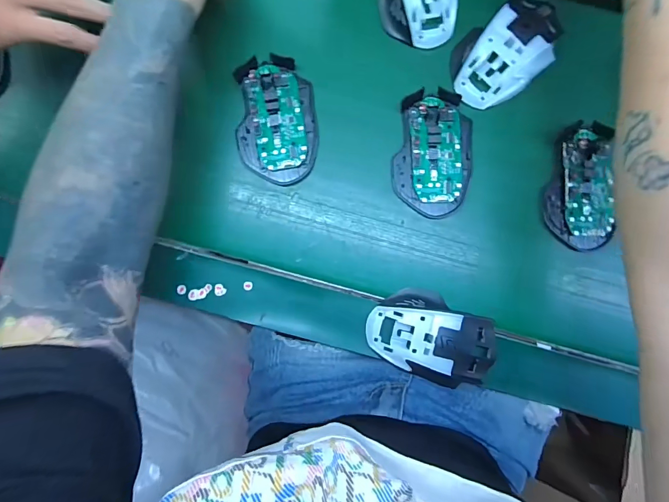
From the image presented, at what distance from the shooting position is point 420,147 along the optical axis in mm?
352

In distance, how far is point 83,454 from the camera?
0.196m

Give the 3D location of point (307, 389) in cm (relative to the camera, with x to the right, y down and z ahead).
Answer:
(-3.4, 17.6, 49.2)

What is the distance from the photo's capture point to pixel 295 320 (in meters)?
0.369

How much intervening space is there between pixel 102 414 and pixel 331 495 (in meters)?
0.140

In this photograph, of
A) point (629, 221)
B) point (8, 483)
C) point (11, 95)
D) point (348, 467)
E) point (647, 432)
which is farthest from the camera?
point (11, 95)

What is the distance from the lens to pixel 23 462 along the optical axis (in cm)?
17.8

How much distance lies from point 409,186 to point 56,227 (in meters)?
0.272

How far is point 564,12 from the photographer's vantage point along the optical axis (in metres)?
0.353

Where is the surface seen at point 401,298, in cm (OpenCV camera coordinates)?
(6.2, 4.3, 34.6)

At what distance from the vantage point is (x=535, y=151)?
39.9cm

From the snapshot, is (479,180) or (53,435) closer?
(53,435)

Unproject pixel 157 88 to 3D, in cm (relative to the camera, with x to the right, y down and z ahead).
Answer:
(-12.6, -11.6, 28.2)

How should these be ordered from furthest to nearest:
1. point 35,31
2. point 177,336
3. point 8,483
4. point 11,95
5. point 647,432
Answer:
point 177,336 > point 11,95 > point 35,31 > point 647,432 > point 8,483

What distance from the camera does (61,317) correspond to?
227mm

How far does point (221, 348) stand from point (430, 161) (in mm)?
538

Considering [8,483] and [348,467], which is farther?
[348,467]

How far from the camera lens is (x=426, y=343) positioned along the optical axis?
32.3 cm

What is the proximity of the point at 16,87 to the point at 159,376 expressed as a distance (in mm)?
359

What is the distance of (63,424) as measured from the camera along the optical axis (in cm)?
19.3

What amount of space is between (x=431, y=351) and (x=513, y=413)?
224mm

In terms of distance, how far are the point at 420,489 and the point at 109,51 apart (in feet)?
1.266

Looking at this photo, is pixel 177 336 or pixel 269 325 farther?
pixel 177 336
